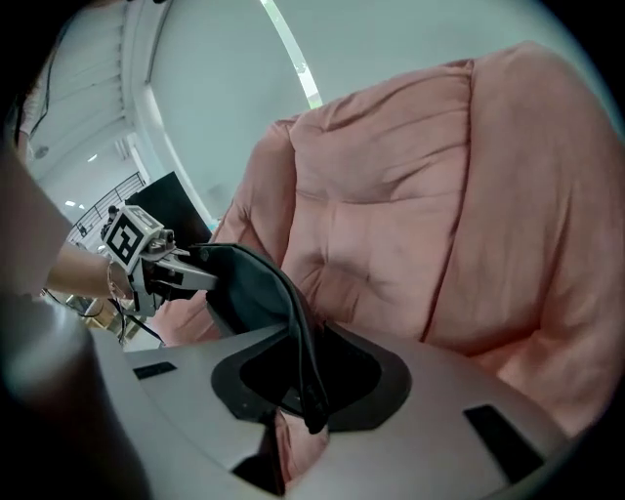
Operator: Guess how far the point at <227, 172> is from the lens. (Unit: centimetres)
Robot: Approximately 91.0 cm.
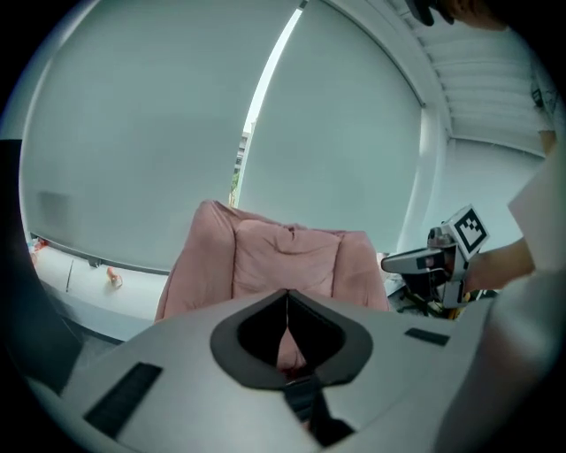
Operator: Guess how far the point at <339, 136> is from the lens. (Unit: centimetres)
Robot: Approximately 64.5 cm.
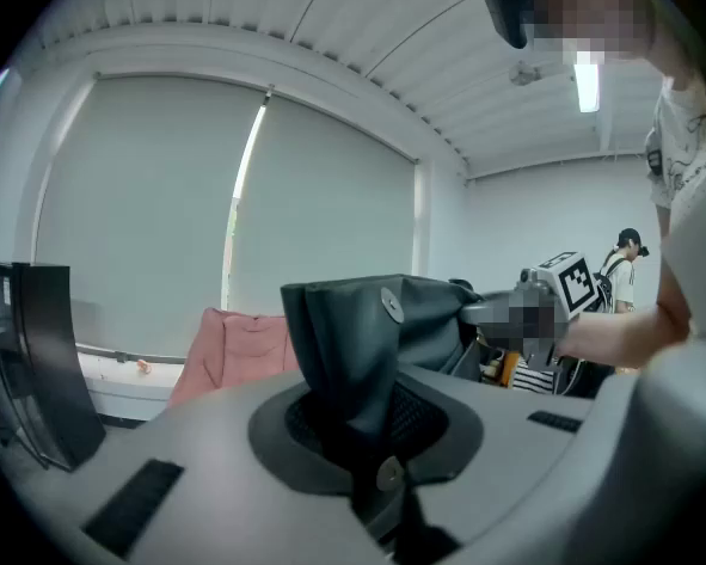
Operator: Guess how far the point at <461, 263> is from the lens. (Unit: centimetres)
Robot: Approximately 241.2 cm.
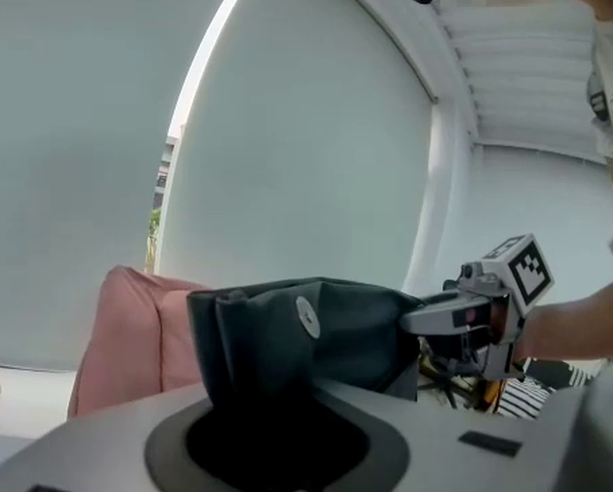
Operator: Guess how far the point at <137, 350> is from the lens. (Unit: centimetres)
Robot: Approximately 27.9 cm.
